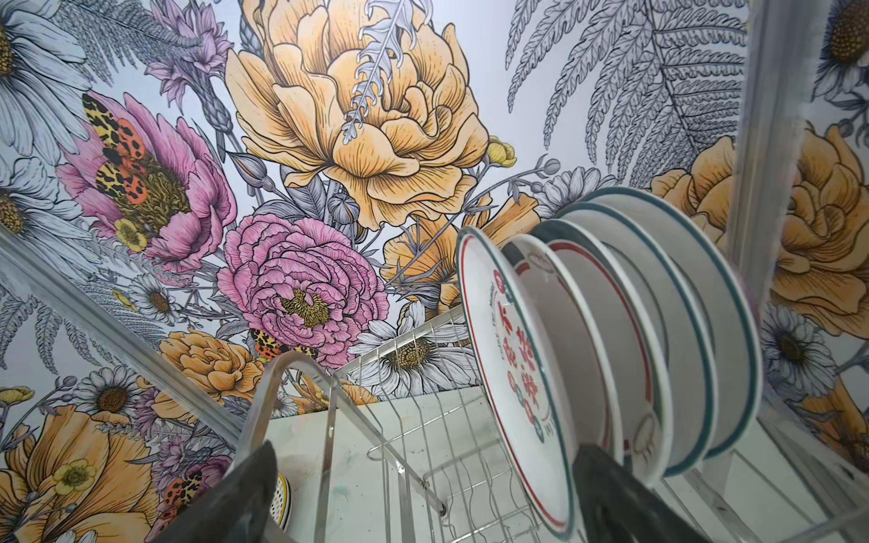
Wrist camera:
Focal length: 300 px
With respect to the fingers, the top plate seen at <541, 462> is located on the right.
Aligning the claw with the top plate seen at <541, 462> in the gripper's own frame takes 8.4 cm to the right and 11.4 cm down.
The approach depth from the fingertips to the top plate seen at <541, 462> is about 7.9 cm.
